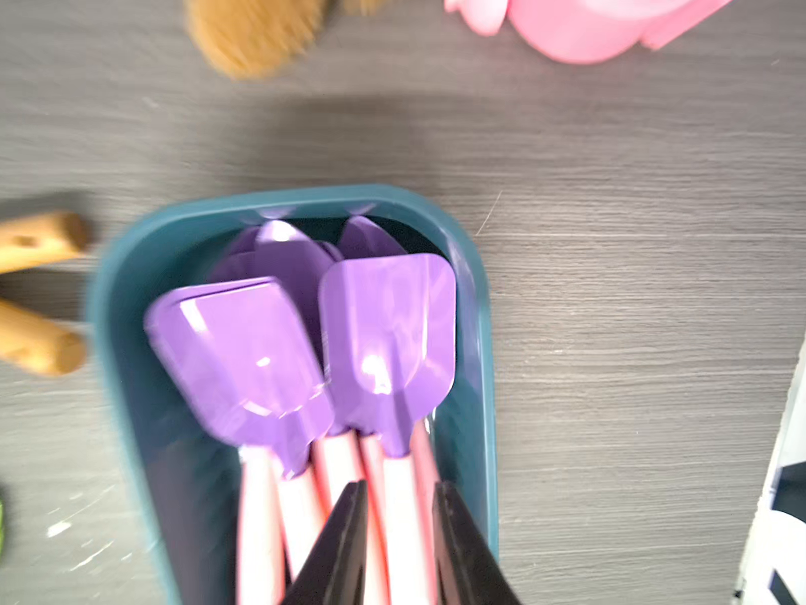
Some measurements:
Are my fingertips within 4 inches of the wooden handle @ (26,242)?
no
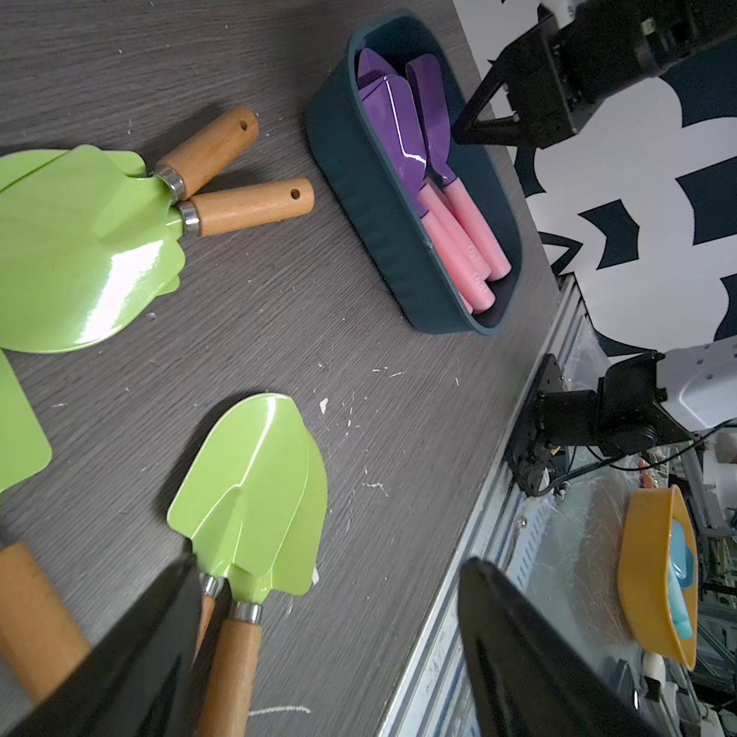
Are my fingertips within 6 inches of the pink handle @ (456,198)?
no
